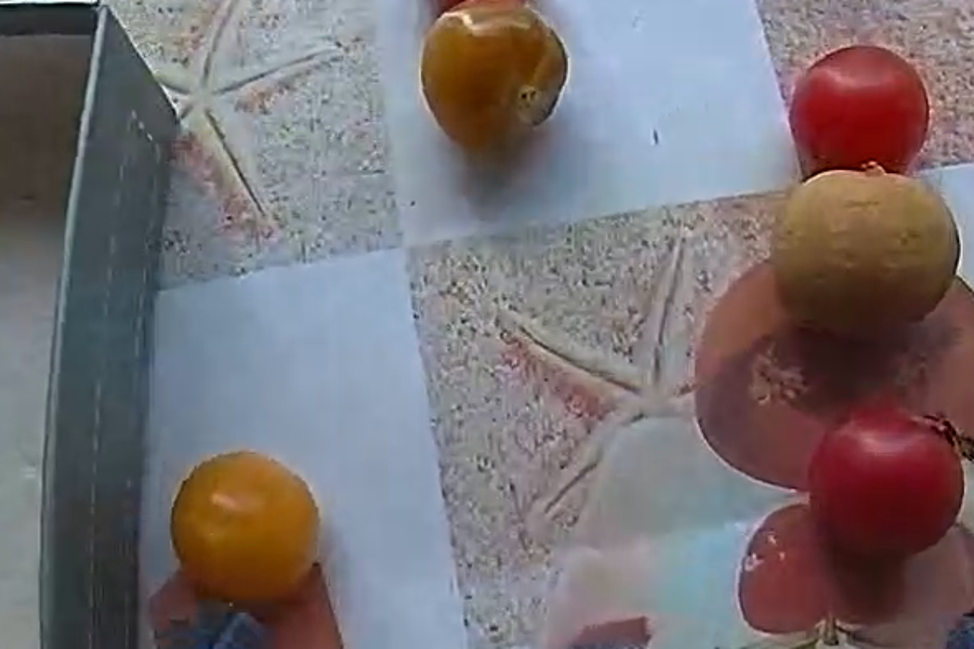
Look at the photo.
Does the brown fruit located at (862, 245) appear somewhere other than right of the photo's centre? no
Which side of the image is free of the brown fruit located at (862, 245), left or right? left
